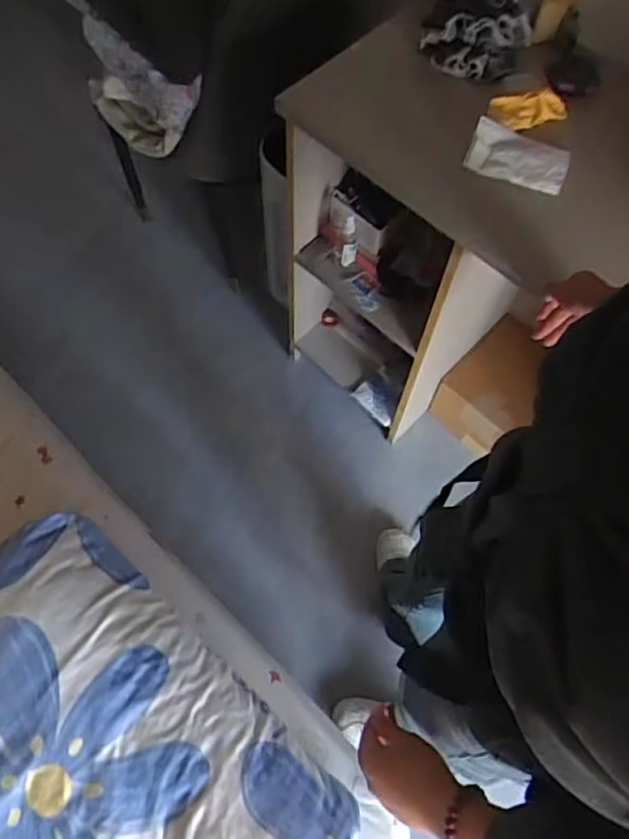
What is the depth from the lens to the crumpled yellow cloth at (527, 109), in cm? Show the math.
Edges: (489, 118), (565, 103)
True size across the line of sight ≈ 10.9 cm
Size in pixels = sqrt((565 - 489)^2 + (118 - 103)^2) = 77 px
Focal length ≈ 630 px
Distance from the camera = focal length * true size / size in pixels = 630 * 10.9 / 77 = 89.2 cm
